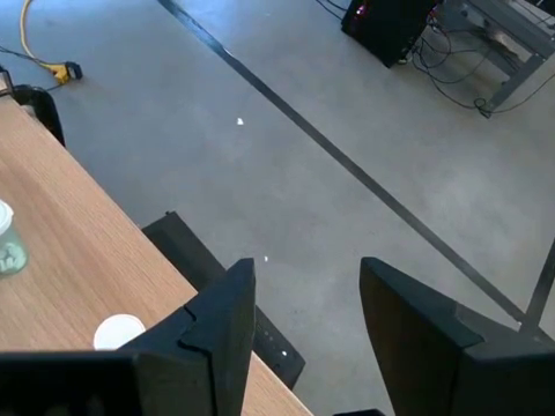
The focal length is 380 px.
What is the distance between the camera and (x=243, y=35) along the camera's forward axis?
218.4cm

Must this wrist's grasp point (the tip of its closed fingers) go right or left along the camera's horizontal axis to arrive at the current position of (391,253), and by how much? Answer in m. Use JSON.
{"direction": "right", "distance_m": 0.494}

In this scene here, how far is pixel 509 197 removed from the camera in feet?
7.02

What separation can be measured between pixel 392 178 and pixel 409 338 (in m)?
1.94

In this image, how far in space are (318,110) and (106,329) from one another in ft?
6.40

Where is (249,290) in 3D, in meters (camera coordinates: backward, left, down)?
(-0.087, 0.007, 0.019)

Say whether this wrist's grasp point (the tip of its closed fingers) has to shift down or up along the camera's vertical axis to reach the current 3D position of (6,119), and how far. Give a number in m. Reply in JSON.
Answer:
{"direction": "up", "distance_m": 0.093}

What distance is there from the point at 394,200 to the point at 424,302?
184.5cm

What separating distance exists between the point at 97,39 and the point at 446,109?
6.832ft

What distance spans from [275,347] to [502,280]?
4.793 ft

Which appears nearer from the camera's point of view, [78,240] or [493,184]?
[78,240]

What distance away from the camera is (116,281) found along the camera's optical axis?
0.27m

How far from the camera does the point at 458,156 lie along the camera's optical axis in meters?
2.19

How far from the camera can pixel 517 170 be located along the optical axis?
230.7 centimetres

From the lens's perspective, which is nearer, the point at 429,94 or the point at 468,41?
the point at 429,94

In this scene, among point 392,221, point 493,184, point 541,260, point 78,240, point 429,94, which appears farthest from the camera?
point 429,94

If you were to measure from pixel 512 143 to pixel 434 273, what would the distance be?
136.5cm

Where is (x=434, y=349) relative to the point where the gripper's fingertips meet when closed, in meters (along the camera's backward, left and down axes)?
(0.043, -0.017, 0.007)

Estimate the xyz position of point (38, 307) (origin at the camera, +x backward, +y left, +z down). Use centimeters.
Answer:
(-24.9, 16.0, 6.7)

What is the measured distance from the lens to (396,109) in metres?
2.26

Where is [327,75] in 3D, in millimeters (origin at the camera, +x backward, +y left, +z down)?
(-2226, -301, -789)

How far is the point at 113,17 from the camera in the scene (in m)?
1.92

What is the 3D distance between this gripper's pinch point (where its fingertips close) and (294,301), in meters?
1.33

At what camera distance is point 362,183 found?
1.83 m

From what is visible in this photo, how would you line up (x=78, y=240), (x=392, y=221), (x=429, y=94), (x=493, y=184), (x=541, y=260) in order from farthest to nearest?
1. (x=429, y=94)
2. (x=493, y=184)
3. (x=541, y=260)
4. (x=392, y=221)
5. (x=78, y=240)

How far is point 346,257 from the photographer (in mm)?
1575

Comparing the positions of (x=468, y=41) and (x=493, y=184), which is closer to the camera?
(x=493, y=184)
